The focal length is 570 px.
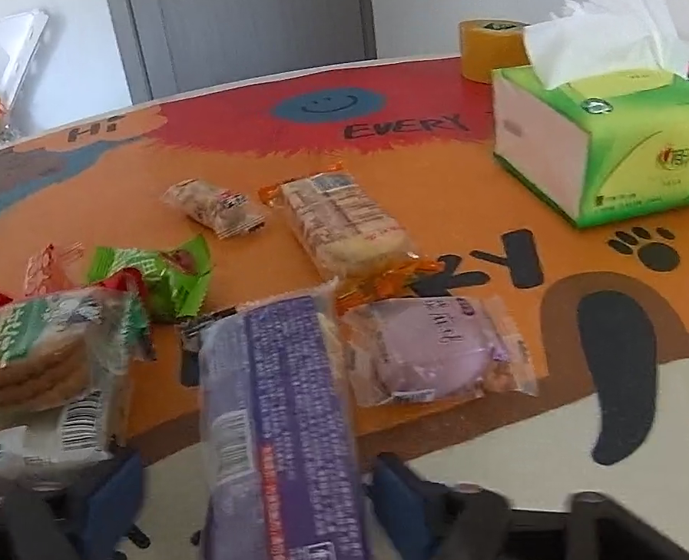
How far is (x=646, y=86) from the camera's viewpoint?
270 mm

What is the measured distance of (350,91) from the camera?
1.622ft

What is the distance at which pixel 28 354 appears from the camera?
150 mm

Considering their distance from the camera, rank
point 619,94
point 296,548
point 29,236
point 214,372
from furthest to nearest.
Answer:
point 29,236 > point 619,94 > point 214,372 > point 296,548

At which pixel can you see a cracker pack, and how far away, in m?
[338,223], 0.252 m

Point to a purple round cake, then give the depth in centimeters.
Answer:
(432, 340), 18.8 centimeters

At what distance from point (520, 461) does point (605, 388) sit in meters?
0.049

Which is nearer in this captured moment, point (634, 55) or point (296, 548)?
point (296, 548)

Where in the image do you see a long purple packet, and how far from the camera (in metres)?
(284, 432), 0.129 metres

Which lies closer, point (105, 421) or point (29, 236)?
point (105, 421)

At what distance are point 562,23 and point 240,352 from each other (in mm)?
260

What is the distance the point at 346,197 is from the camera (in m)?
0.271

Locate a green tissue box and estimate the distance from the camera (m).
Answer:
(623, 140), 0.252 m

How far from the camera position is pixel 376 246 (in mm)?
236

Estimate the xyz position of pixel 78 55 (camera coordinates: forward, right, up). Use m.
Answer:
(1.657, -0.848, 0.766)

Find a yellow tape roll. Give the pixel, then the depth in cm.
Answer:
(488, 47), 48.1 cm

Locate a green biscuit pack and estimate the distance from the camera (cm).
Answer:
(39,355), 15.0 cm

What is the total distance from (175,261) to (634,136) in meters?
0.226

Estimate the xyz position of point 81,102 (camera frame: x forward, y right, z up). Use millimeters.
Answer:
(1740, -869, 622)

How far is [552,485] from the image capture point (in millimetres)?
163

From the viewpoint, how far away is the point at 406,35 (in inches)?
65.11

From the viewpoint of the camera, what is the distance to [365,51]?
196.6 centimetres

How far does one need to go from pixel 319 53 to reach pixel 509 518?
6.629 ft
